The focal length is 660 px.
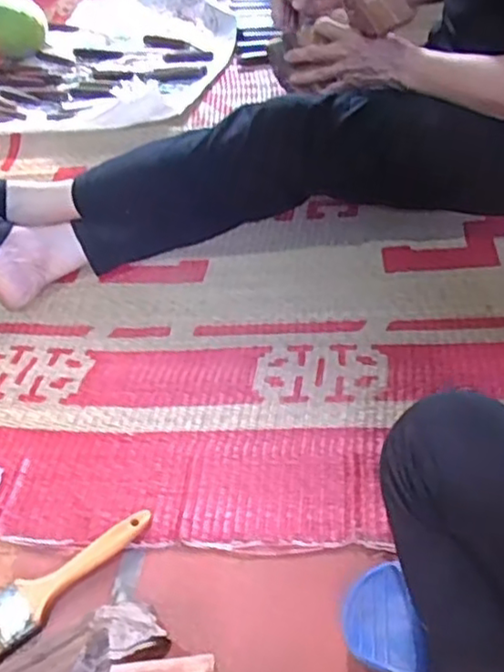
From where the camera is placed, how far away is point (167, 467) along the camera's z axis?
0.658 metres

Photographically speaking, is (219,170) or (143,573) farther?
(219,170)

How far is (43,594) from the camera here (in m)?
0.578

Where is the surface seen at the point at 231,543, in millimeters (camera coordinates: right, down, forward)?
(-18, 183, 599)

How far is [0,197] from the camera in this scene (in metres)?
0.830

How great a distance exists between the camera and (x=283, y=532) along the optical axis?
599 millimetres

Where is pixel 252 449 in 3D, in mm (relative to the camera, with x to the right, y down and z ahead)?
(1, 111, 659)

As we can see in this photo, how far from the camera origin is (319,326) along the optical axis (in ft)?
2.520

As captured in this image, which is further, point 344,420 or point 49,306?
point 49,306

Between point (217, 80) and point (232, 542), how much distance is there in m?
0.909

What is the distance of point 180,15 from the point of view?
4.655ft

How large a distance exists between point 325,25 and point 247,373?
0.451m

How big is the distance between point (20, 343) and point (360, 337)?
1.323 ft

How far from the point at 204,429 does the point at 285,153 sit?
1.153 feet

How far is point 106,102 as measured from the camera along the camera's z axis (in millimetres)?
1129

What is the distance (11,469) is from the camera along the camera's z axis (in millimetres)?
677

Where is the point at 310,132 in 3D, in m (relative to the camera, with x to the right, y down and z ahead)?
(0.070, -0.243, 0.768)

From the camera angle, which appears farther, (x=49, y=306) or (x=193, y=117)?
(x=193, y=117)

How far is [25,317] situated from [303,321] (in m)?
0.346

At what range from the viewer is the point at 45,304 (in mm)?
840

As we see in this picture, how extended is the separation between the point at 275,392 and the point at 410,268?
25.3 cm

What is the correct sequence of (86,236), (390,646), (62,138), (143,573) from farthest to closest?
1. (62,138)
2. (86,236)
3. (143,573)
4. (390,646)

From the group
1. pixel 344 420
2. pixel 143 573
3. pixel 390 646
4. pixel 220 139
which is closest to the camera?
pixel 390 646
